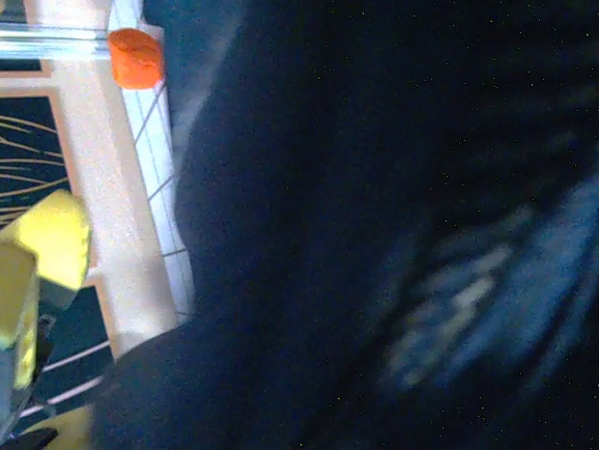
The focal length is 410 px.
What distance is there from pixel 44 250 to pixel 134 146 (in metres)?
0.53

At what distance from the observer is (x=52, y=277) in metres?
0.25

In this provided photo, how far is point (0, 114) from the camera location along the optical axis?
703 mm

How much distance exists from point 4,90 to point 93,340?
17.99 inches

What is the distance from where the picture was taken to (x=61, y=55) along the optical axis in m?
0.74

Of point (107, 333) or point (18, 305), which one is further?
point (107, 333)

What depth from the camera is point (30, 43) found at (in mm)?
718

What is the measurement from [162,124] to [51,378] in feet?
1.57

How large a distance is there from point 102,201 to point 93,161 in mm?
76

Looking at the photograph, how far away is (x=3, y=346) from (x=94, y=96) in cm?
73.2

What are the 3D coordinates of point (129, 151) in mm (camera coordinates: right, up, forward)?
(-325, 139, 788)

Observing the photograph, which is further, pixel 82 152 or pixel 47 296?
pixel 82 152

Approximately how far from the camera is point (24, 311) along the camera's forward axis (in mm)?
162

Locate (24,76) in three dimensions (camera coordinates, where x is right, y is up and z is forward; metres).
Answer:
(-0.482, 0.260, 0.726)

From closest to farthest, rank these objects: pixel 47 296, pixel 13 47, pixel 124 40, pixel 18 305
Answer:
pixel 18 305 < pixel 47 296 < pixel 124 40 < pixel 13 47

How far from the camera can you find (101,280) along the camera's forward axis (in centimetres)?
74.1

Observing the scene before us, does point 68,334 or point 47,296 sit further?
point 68,334

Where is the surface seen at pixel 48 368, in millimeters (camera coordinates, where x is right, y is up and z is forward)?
(-424, -242, 689)

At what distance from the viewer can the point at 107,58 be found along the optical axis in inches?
31.15

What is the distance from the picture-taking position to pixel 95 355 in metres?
0.72

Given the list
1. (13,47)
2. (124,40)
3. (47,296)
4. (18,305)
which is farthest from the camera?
(13,47)

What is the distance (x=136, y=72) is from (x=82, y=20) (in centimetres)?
36.4

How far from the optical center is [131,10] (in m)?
0.55
